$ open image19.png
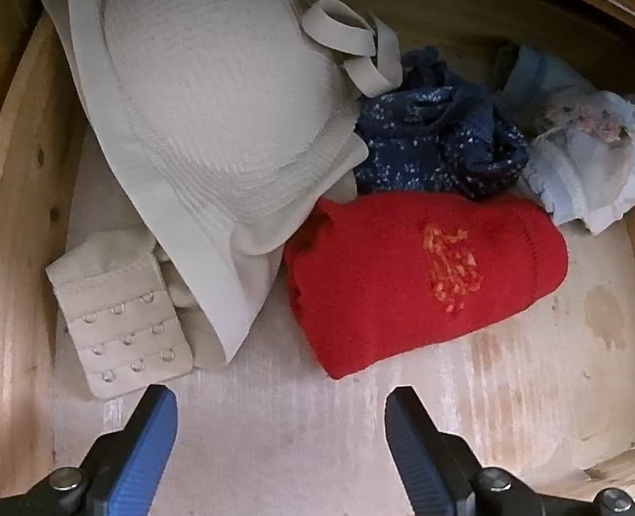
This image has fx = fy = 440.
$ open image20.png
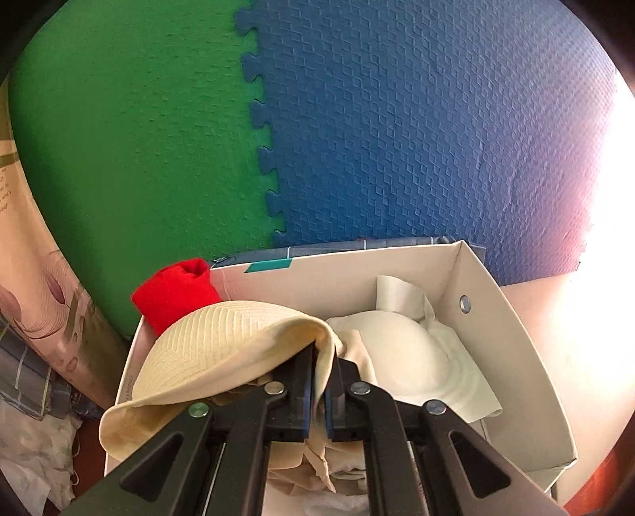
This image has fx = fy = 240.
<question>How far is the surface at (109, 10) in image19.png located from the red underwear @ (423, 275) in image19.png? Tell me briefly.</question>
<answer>Around 14.7 cm.</answer>
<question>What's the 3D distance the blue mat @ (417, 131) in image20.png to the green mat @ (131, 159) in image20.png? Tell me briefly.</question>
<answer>Best guess: 45.9 cm.</answer>
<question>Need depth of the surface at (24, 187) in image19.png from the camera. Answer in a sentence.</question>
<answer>The camera is 12.3 cm from the surface at (24, 187) in image19.png.</answer>
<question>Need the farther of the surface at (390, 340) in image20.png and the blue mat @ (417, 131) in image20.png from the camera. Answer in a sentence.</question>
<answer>I'd go with the blue mat @ (417, 131) in image20.png.</answer>
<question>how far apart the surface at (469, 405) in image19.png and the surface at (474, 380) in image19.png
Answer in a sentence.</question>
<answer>I get 1.2 cm.</answer>
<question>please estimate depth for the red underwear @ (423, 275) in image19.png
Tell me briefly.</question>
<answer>Somewhere near 14.8 cm.</answer>
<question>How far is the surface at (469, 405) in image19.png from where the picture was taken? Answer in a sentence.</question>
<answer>Its depth is about 17.4 cm.</answer>
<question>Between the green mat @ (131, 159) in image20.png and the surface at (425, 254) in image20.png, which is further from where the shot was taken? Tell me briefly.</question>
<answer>Looks like the green mat @ (131, 159) in image20.png.</answer>
